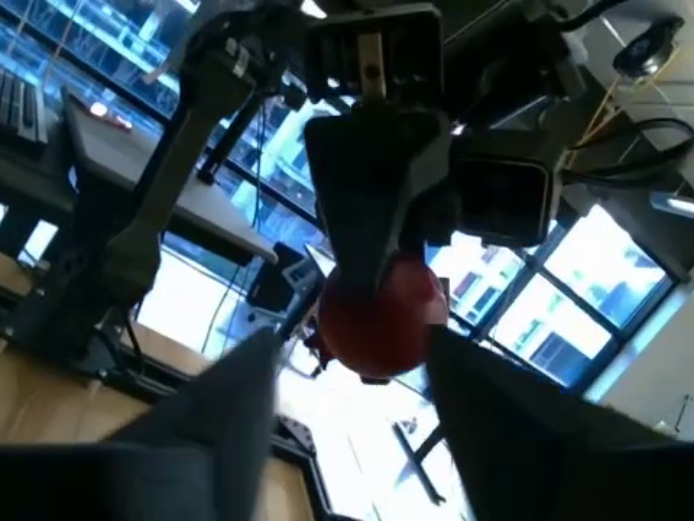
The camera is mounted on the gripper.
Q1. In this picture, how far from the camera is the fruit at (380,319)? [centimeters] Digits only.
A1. 16.0

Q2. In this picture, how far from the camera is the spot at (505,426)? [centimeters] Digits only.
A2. 7.3

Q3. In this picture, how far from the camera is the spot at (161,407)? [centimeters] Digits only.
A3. 6.5

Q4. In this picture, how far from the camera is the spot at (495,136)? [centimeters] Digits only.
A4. 24.6

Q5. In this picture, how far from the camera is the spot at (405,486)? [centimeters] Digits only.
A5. 282.8

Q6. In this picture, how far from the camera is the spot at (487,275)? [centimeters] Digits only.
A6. 408.6

